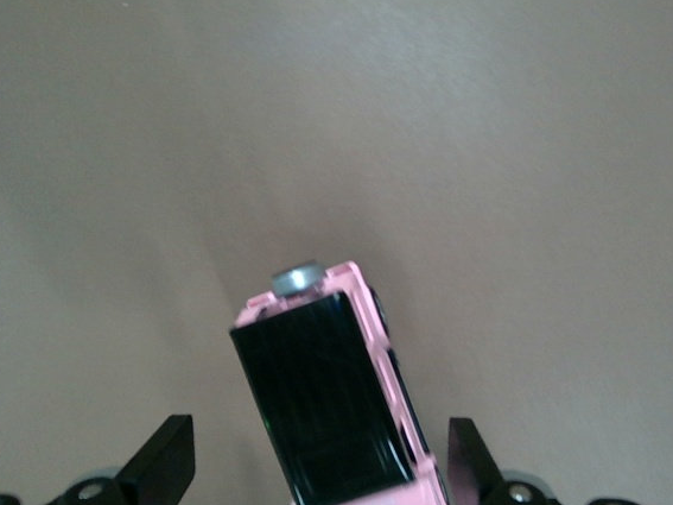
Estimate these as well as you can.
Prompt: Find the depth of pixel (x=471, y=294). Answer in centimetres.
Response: Approx. 19.9 centimetres

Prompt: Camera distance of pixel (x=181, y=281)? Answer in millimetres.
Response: Approx. 213 millimetres

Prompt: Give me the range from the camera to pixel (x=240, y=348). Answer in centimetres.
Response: Approx. 15.3 centimetres

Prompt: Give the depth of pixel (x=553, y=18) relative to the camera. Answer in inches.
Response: Approx. 7.5 inches

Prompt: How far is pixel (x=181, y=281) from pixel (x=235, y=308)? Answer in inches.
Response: Approx. 1.1 inches

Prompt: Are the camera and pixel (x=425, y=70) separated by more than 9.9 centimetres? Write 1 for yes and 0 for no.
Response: 1

